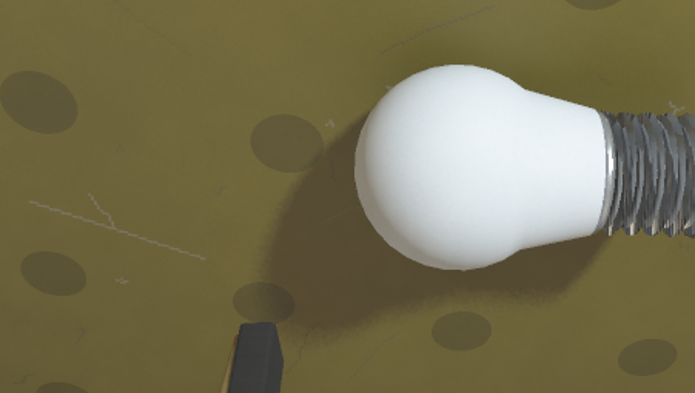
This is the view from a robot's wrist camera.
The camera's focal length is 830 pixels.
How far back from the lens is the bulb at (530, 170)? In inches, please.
5.9 in.
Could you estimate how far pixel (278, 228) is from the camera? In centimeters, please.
21.0 cm.
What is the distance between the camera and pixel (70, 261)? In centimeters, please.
22.1 cm.
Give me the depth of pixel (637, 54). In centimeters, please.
17.1 cm.
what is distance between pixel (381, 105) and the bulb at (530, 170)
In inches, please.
1.2 in.
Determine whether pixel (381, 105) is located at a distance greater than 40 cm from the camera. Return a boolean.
False
